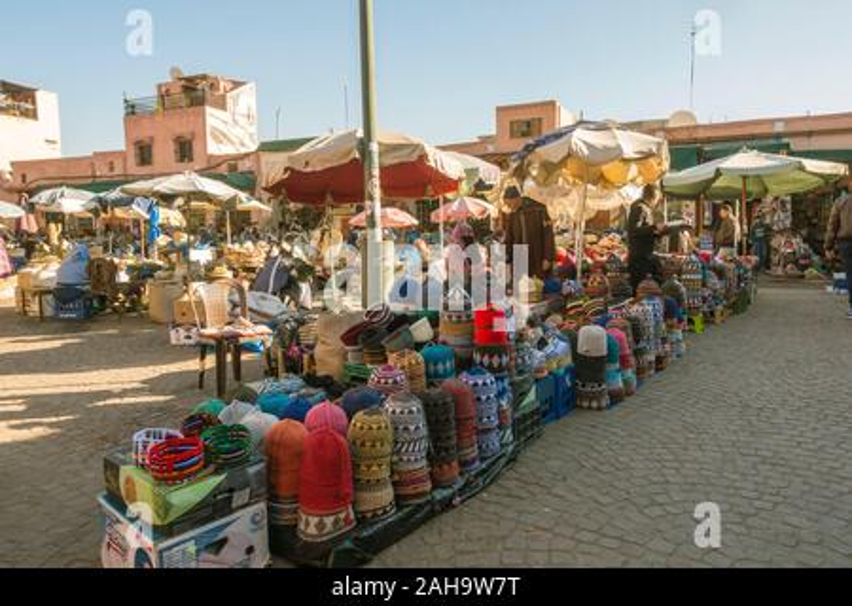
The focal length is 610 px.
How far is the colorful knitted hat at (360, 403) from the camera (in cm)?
354.1
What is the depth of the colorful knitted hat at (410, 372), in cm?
395.3
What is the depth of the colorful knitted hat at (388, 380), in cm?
376.0
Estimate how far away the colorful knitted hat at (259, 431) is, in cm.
331.7
